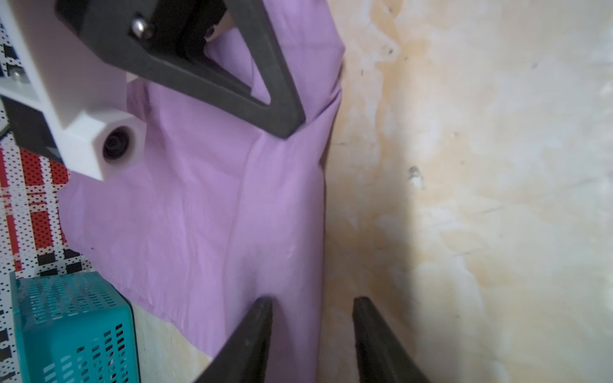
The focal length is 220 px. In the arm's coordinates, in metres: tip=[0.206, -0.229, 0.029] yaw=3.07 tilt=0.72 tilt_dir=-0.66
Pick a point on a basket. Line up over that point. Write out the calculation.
Basket: at (71, 313)
Going straight down, the gripper lands at: (334, 288)
Gap right in the image: about -0.367 m
Gap up in the image: about -0.124 m
Image right, in the arm's axes = (cos(yaw), sin(yaw)) = (cos(3.07), sin(3.07)) = (-0.997, 0.072)
Image up, in the arm's axes = (-sin(yaw), cos(yaw)) = (-0.072, -0.997)
Move = gap right * image right + gap up * image up = -0.367 * (-0.997, 0.072) + (-0.124) * (-0.072, -0.997) = (0.375, 0.097) m
Goal = tip + move = (0.206, -0.229) + (0.375, 0.097) = (0.581, -0.132) m
Distance to move = sqrt(0.375^2 + 0.097^2) = 0.387 m
Lined up before the move (within 0.02 m)? 0.387 >= 0.02, so no
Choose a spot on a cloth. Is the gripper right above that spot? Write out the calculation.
Cloth: at (201, 230)
Going straight down, the gripper lands at: (334, 288)
Gap right in the image: about -0.109 m
Gap up in the image: about 0.014 m
Image right, in the arm's axes = (cos(yaw), sin(yaw)) = (cos(3.07), sin(3.07)) = (-0.997, 0.072)
Image up, in the arm's axes = (-sin(yaw), cos(yaw)) = (-0.072, -0.997)
Move = gap right * image right + gap up * image up = -0.109 * (-0.997, 0.072) + 0.014 * (-0.072, -0.997) = (0.108, -0.022) m
Goal = tip + move = (0.206, -0.229) + (0.108, -0.022) = (0.314, -0.251) m
Distance to move = sqrt(0.108^2 + (-0.022)^2) = 0.110 m
Lined up (within 0.02 m)? 0.110 >= 0.02, so no
